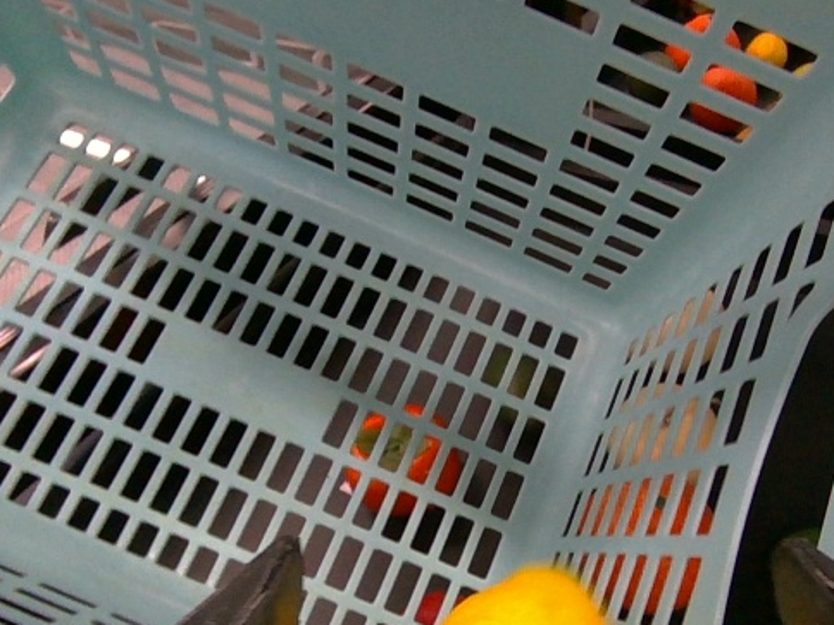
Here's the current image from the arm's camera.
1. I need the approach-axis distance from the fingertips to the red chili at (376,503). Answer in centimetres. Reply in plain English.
Still 18.4 cm.
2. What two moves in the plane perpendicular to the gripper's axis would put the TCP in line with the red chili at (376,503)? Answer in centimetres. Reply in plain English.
Move the gripper 5.7 cm to the left and 13.2 cm down.
